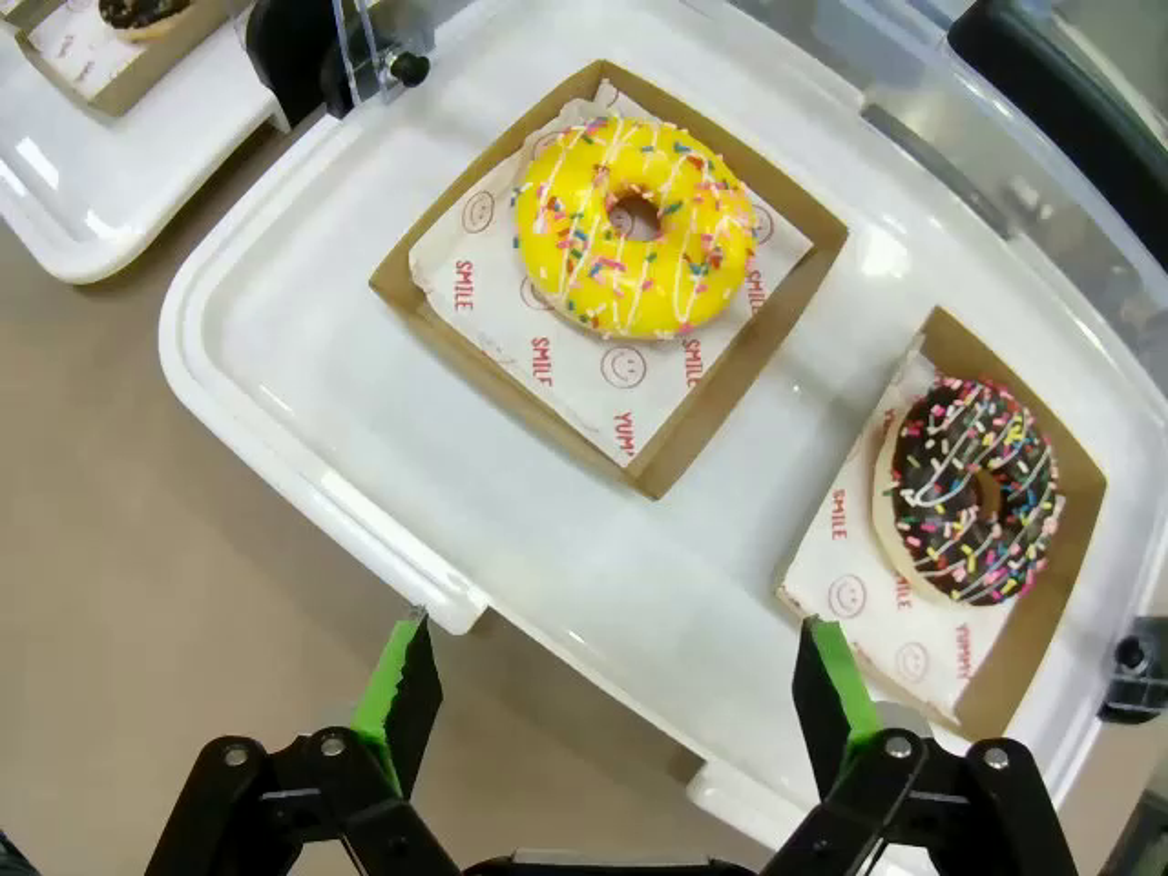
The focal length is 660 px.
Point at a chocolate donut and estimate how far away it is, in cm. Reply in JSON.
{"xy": [968, 502], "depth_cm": 22.5}
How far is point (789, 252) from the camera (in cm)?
26.4
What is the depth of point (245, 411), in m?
0.221
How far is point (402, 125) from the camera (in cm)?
25.5
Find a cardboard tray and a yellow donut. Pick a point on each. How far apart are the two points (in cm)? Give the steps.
Cardboard tray: pixel (663, 460), depth ~ 24.2 cm
Yellow donut: pixel (623, 287), depth ~ 23.1 cm
Offset across the image ~ 6.4 cm
Depth offset = 24.2 - 23.1 = 1.1 cm
Total distance = sqrt(offset across the image**2 + depth offset**2) = sqrt(6.4**2 + 1.1**2) = 6.5 cm
